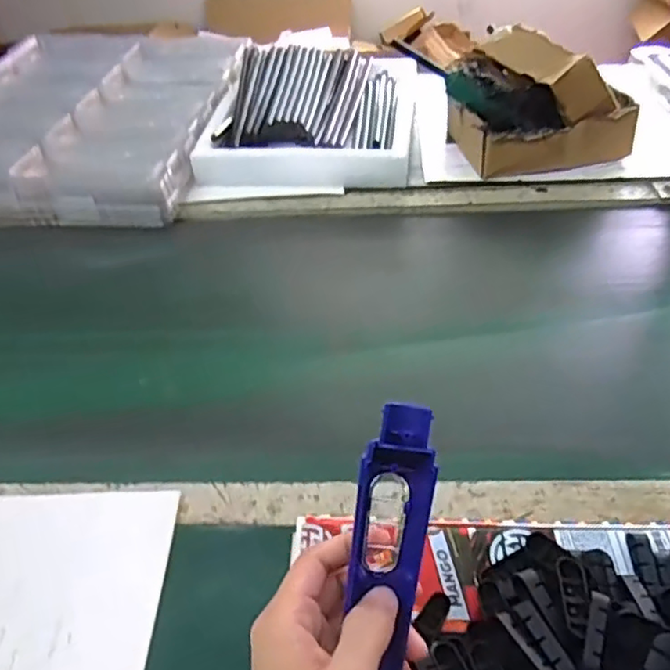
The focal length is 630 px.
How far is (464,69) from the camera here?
817 millimetres

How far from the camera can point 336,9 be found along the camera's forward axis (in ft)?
7.836

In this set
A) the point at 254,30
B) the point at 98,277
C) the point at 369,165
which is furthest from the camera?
the point at 254,30

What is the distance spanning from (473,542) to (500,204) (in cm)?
48.4

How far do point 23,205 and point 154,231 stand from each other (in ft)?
0.551

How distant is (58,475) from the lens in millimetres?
550

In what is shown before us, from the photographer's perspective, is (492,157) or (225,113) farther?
(225,113)

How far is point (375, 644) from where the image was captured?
0.960 ft

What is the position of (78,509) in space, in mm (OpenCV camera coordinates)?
(-192, 130, 469)

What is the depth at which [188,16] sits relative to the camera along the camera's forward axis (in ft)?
7.955

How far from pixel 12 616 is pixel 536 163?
2.420 feet

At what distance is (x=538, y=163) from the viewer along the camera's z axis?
0.808 metres

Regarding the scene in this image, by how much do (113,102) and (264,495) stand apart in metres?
0.778

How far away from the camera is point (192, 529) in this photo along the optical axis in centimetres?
46.0

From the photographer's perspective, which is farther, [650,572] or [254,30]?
[254,30]

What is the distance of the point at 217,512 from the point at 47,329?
34.1 centimetres

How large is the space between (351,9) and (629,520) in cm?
237.3

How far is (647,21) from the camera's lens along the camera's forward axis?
6.849ft

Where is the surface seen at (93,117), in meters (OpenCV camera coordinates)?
(-0.370, -0.333, 0.960)

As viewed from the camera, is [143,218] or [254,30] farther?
[254,30]

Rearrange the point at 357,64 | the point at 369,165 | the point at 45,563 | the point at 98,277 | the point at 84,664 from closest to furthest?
the point at 84,664 → the point at 45,563 → the point at 98,277 → the point at 369,165 → the point at 357,64

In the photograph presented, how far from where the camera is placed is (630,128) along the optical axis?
79.9 centimetres

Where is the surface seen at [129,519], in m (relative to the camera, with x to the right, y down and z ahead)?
(-0.151, 0.136, 0.461)
